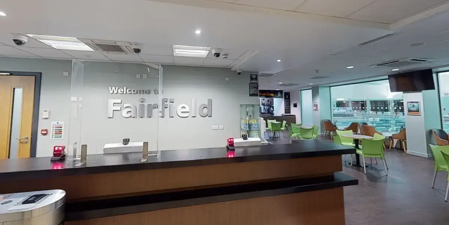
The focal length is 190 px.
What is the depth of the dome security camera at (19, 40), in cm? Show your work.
Edge pixels: (12, 39), (28, 39)
True size ~ 23.9 cm
Size in pixels = 28 - 12 = 16 px
Depth = focal length * true size / size in pixels = 190 * 23.9 / 16 = 283.8 cm
